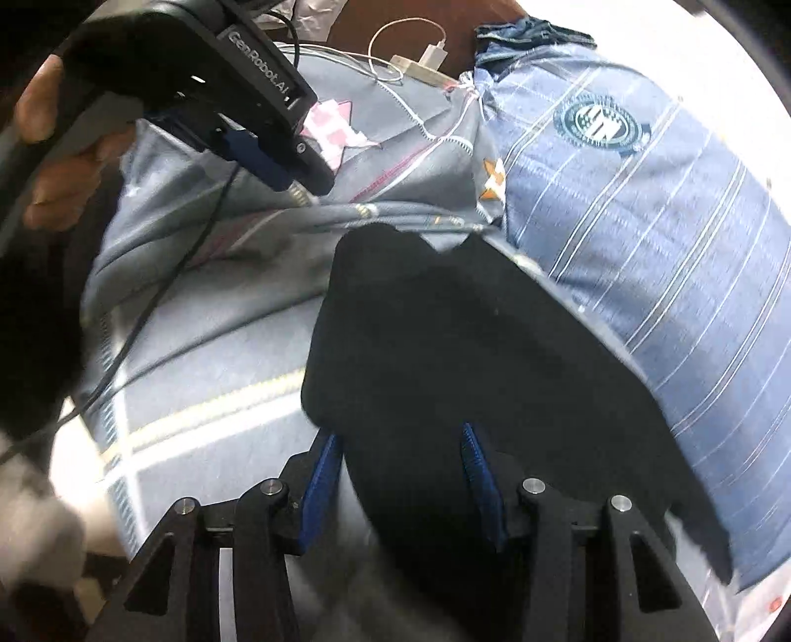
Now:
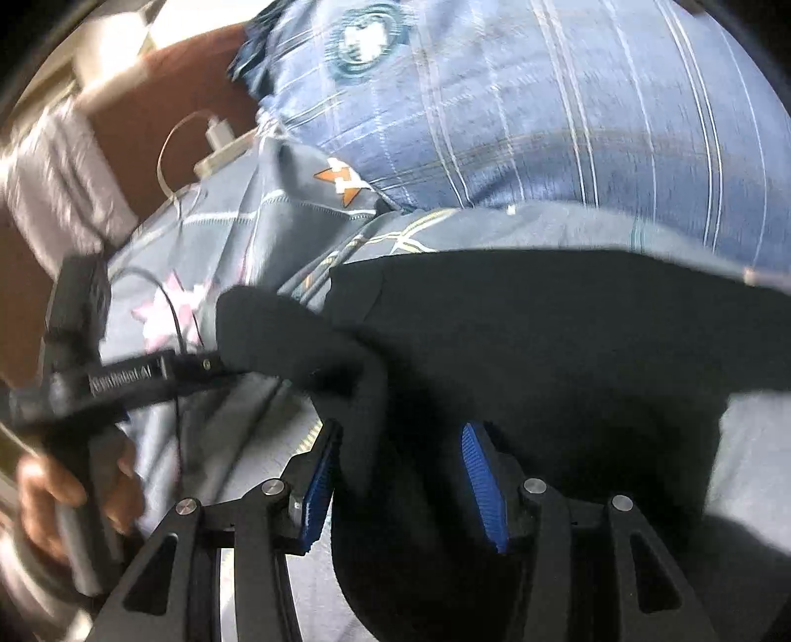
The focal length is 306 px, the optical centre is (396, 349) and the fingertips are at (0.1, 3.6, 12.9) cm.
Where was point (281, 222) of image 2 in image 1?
[455, 163]
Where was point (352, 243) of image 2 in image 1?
[475, 226]
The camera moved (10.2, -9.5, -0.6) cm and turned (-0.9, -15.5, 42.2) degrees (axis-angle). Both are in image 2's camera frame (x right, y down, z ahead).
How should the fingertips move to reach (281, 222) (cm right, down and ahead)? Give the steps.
Same point in image 1: (455, 163)
Lens distortion: large, but it mostly cancels out here
Without the rotation = (455, 163) rotated by (0.9, 15.5, -42.2) degrees = (387, 131)
Shift in x = 387 − 281 = 106 px
Pixels from centre = 387 − 396 = -9 px
Depth = (focal length × move right − pixels from centre × move ahead) ÷ shift = (306 × 10.2 − (-9) × (-0.6)) ÷ 106 = (3121.2 − 5.4) ÷ 106 = 3115.8 ÷ 106 = 29.4 cm
Right of the camera ≈ -12.5 cm
Down from the camera ≈ -13.6 cm
Offset = (right, down, depth) − fingertips = (-12.5, -13.6, 29.4) − (0.1, 3.6, 12.9) = (-12.6, -17.2, 16.5) cm
Would the fingertips close on that exact spot? no
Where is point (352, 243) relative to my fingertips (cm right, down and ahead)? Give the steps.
Same point in image 1: (475, 226)
Lens distortion: small
Without the rotation = (475, 226) rotated by (0.9, 15.5, -42.2) degrees = (446, 160)
Shift in x = 446 − 352 = 94 px
Pixels from centre = 446 − 396 = 50 px
Depth = (focal length × move right − pixels from centre × move ahead) ÷ shift = (306 × 10.2 − 50 × (-0.6)) ÷ 94 = (3121.2 − (-30)) ÷ 94 = 3151.2 ÷ 94 = 33.5 cm
Right of the camera ≈ -5.1 cm
Down from the camera ≈ -12.2 cm
Offset = (right, down, depth) − fingertips = (-5.1, -12.2, 33.5) − (0.1, 3.6, 12.9) = (-5.2, -15.8, 20.6) cm
Would the fingertips close on that exact spot? no
